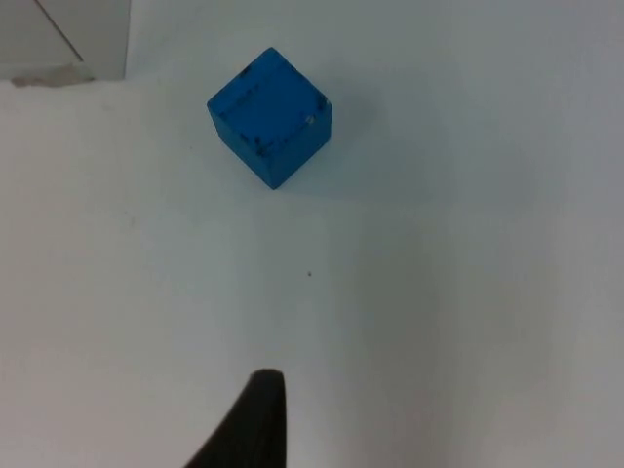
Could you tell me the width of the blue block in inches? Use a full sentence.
Measured across, the blue block comes to 2.5 in.

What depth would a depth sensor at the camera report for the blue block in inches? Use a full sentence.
The blue block has a depth from the camera of 12.6 in.

